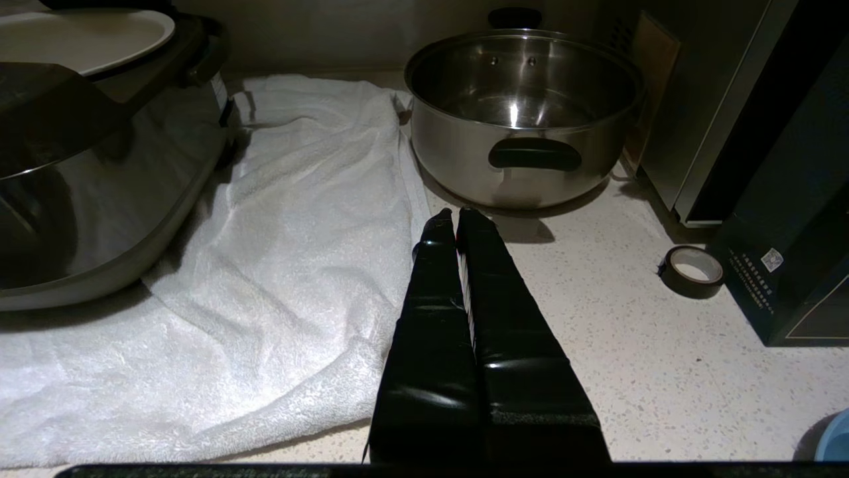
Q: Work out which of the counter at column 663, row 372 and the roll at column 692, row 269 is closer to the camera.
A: the counter
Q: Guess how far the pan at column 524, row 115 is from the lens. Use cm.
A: 55.3 centimeters
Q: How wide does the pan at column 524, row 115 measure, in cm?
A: 21.2 centimeters
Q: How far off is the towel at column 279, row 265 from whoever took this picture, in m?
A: 0.410 meters
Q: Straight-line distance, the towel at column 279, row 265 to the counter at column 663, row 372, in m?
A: 0.344 meters
